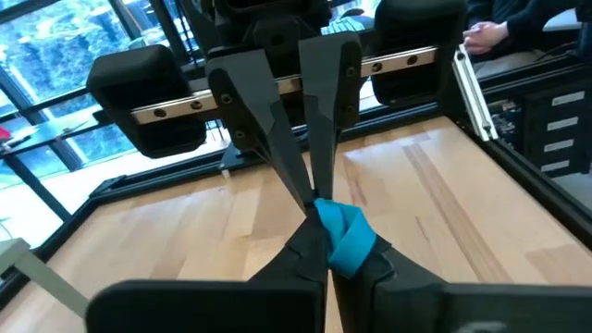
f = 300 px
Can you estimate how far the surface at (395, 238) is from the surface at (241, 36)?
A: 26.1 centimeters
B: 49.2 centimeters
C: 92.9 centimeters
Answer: A
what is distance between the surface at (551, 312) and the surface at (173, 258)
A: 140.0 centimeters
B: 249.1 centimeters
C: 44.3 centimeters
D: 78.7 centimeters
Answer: C
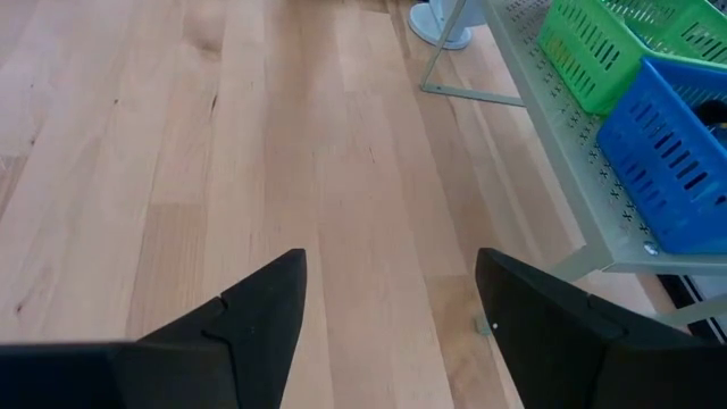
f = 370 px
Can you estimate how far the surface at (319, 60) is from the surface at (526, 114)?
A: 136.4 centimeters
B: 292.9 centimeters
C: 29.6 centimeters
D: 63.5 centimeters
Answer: C
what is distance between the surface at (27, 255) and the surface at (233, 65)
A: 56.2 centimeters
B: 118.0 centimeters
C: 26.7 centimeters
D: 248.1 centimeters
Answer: C
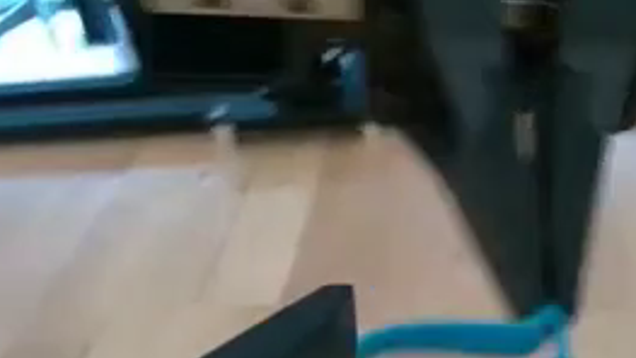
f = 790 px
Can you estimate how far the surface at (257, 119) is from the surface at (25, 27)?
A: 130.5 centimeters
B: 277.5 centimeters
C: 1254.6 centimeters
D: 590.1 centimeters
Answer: B
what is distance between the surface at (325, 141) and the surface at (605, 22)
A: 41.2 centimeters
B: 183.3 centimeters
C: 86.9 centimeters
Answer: A
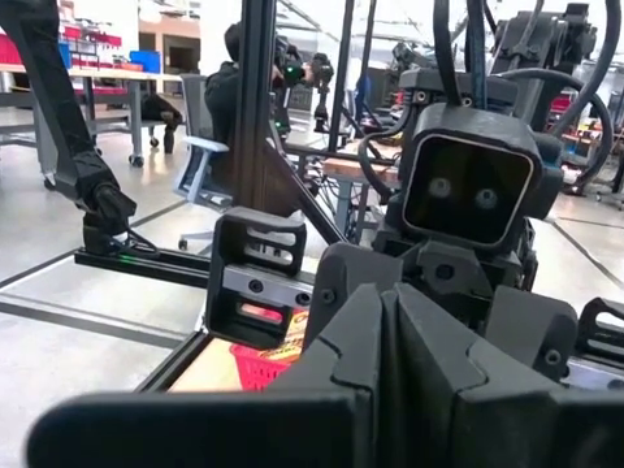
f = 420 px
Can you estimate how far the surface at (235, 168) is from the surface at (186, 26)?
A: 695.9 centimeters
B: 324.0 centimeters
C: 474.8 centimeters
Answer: C
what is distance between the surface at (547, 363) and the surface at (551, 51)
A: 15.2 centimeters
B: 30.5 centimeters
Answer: B
